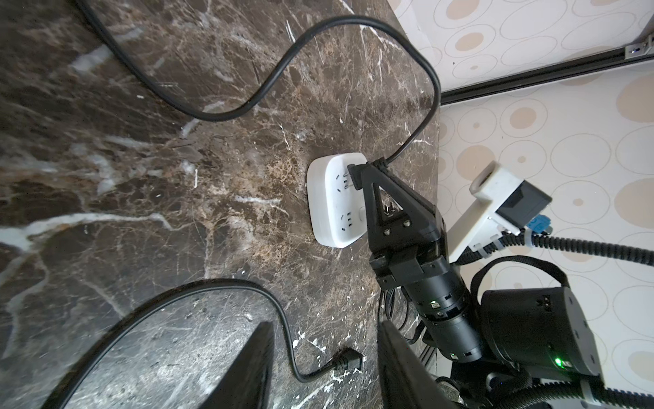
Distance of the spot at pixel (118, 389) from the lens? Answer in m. 0.131
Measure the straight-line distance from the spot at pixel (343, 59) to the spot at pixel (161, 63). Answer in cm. 22.4
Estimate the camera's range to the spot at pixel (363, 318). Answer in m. 0.359
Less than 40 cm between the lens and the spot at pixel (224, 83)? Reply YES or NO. YES
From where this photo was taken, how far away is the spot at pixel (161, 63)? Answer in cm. 14.4
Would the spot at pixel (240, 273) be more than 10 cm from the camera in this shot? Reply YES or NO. YES
